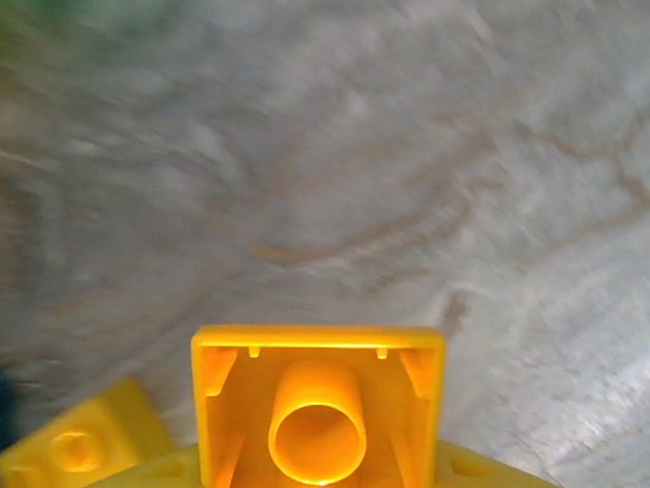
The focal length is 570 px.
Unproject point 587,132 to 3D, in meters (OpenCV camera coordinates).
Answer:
(0.057, -0.024, 0.126)

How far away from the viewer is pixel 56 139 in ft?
0.454

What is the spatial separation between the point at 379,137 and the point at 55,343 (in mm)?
96

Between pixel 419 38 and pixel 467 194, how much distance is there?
0.120 ft

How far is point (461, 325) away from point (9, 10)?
0.440ft

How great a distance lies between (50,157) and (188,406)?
0.071 meters

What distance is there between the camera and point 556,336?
5.04 inches

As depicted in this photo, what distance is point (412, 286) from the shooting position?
0.430 feet

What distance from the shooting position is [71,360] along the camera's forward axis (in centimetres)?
14.0

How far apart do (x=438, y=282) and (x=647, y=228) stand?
0.047 m

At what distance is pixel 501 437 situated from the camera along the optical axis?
0.130 metres

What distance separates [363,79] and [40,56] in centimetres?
8.0

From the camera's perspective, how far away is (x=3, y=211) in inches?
5.54

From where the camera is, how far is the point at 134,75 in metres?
0.136

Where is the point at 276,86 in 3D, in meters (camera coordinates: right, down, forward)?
(-0.011, -0.036, 0.132)

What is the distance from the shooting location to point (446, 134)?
5.07 inches

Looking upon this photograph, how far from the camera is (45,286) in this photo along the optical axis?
14.0 centimetres

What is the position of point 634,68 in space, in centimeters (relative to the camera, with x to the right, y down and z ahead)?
(6.7, -3.8, 12.4)
